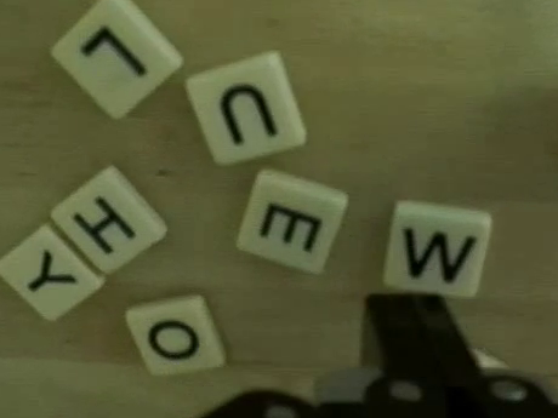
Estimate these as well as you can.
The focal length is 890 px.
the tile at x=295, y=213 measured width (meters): 0.02
